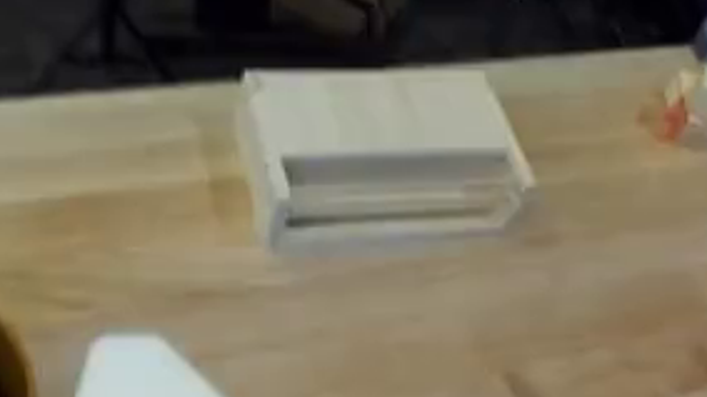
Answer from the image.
Prompt: In this picture, how far from the camera is the spot at <623, 220>?
1) 69.9 cm
2) 40.9 cm
Response: 1) 69.9 cm

Prompt: Tell me the distance from the viewpoint to the spot at <281, 176>.
1) 96.9 cm
2) 57.1 cm
Response: 2) 57.1 cm

Prompt: The spot at <540, 290> and the spot at <281, 176>: distance?
1) 20.4 cm
2) 4.9 cm
3) 2.4 cm
4) 10.0 cm
Response: 1) 20.4 cm

Prompt: How far away does the spot at <448, 315> sit from the point where this was shot?
1) 60.3 cm
2) 29.4 cm
3) 253.7 cm
4) 123.7 cm
Response: 1) 60.3 cm

Prompt: Find the difference in distance from the camera, the spot at <620, 83> versus the spot at <540, 290>.
1) 1.8 cm
2) 3.8 cm
3) 8.1 cm
4) 16.9 cm
Response: 4) 16.9 cm

Prompt: Which one is deeper in the image, the spot at <608, 28> or the spot at <435, 330>?
1) the spot at <435, 330>
2) the spot at <608, 28>
Response: 2) the spot at <608, 28>

Prompt: I want to know how far the spot at <620, 83> is from the spot at <448, 315>.
1) 31.9 cm
2) 55.5 cm
Response: 1) 31.9 cm

